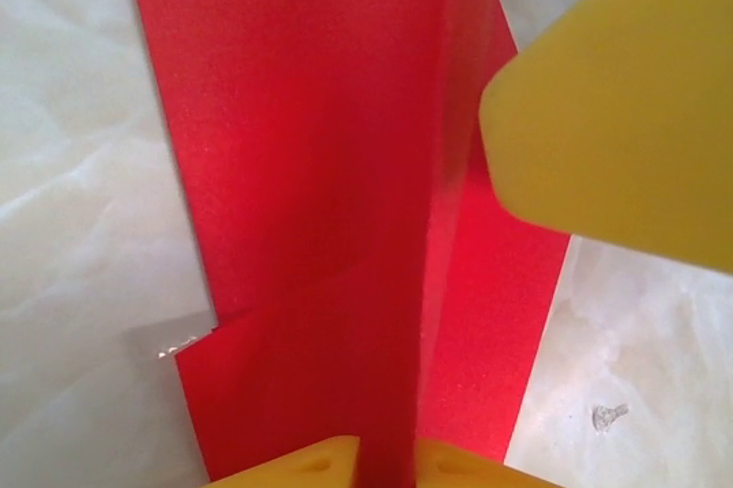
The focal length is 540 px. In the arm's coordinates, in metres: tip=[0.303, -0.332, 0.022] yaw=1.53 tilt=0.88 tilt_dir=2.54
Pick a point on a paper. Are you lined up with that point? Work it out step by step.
Paper: at (294, 141)
Where the gripper would land if it went straight down: (376, 462)
Offset right in the picture ≈ -0.018 m
Offset up in the picture ≈ 0.059 m
Picture right, in the arm's axes = (cos(yaw), sin(yaw)) = (cos(1.53), sin(1.53)) = (0.041, 0.999)
Picture up, in the arm's axes = (-sin(yaw), cos(yaw)) = (-0.999, 0.041)
Move = offset right × picture right + offset up × picture up = -0.018 × (0.041, 0.999) + 0.059 × (-0.999, 0.041) = (-0.060, -0.016) m
New position = tip + move = (0.303, -0.332) + (-0.060, -0.016) = (0.243, -0.348) m
Distance to move = √((-0.060)² + (-0.016)²) = 0.062 m
Lined up (within 0.02 m)? 0.062 ≥ 0.02, so no
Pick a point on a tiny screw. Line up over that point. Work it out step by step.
Tiny screw: at (611, 415)
Where the gripper would land if it went straight down: (376, 462)
Offset right in the picture ≈ 0.071 m
Offset up in the picture ≈ 0.008 m
Picture right, in the arm's axes = (cos(yaw), sin(yaw)) = (cos(1.53), sin(1.53)) = (0.041, 0.999)
Picture up, in the arm's axes = (-sin(yaw), cos(yaw)) = (-0.999, 0.041)
Move = offset right × picture right + offset up × picture up = 0.071 × (0.041, 0.999) + 0.008 × (-0.999, 0.041) = (-0.005, 0.071) m
New position = tip + move = (0.303, -0.332) + (-0.005, 0.071) = (0.298, -0.261) m
Distance to move = √((-0.005)² + 0.071²) = 0.071 m
Lined up before moving (within 0.02 m)? 0.071 ≥ 0.02, so no
